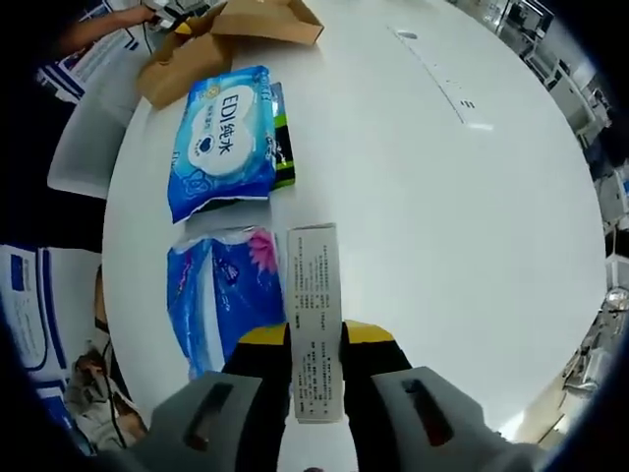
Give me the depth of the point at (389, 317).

154 millimetres

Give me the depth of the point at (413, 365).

142 millimetres

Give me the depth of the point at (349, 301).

160 millimetres

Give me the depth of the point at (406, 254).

163 millimetres

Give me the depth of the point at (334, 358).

96 millimetres

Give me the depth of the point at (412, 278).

158 millimetres

